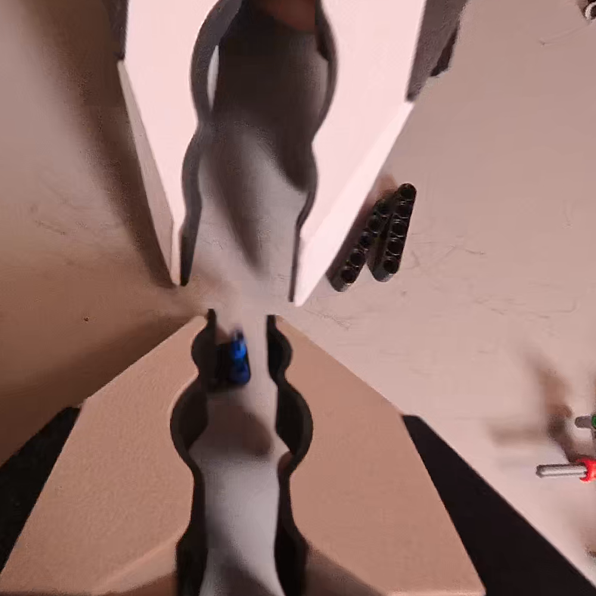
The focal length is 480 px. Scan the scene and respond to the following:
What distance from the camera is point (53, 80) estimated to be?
187 millimetres

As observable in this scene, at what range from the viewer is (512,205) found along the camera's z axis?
0.217 m

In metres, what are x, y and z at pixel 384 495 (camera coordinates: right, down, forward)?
(0.014, 0.032, 0.076)

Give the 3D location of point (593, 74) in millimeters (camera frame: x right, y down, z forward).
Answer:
(132, -98, 253)

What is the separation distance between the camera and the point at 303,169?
19.9cm

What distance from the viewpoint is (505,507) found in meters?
0.076

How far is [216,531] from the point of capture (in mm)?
144

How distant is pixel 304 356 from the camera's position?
0.369ft

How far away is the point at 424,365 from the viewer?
0.183m

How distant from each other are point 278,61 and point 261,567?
19.6 cm

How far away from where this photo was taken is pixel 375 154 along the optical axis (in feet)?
0.462

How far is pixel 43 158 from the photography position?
0.575 feet

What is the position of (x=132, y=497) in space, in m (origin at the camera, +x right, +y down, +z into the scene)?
(-0.027, 0.032, 0.070)
